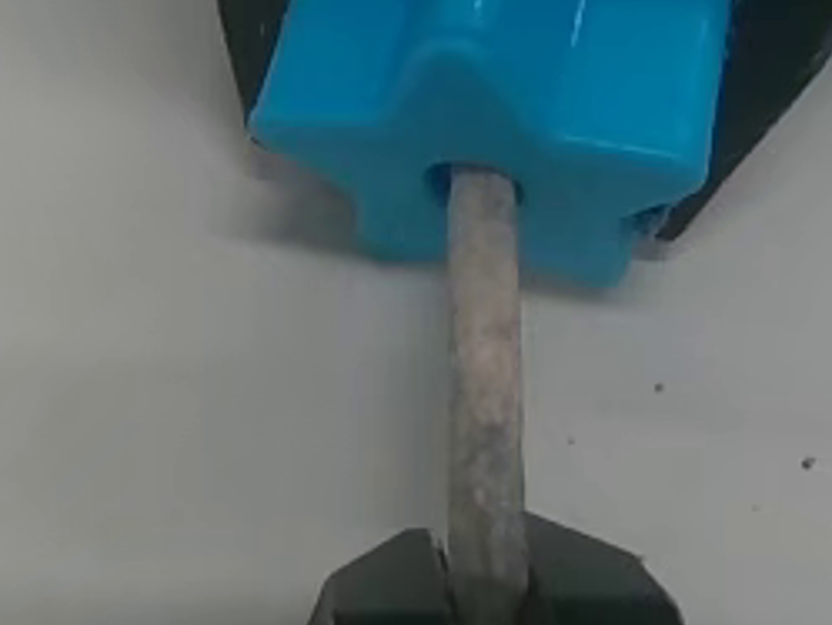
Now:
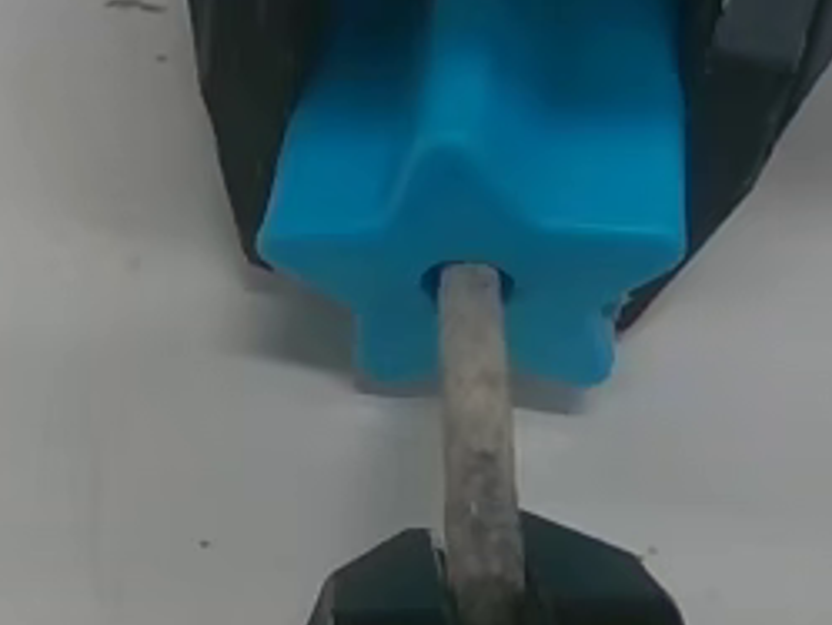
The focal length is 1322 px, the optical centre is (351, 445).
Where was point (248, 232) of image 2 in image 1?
moved
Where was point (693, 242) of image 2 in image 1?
moved
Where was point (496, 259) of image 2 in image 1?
moved
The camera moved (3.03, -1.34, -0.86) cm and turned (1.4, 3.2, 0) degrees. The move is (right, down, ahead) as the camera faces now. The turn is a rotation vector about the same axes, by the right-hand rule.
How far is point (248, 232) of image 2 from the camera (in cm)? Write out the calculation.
Match in image 1: it moved, so can't triangulate
Depth ≈ 12.0 cm
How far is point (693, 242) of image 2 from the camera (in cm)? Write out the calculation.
Match in image 1: it moved, so can't triangulate
Depth ≈ 11.2 cm
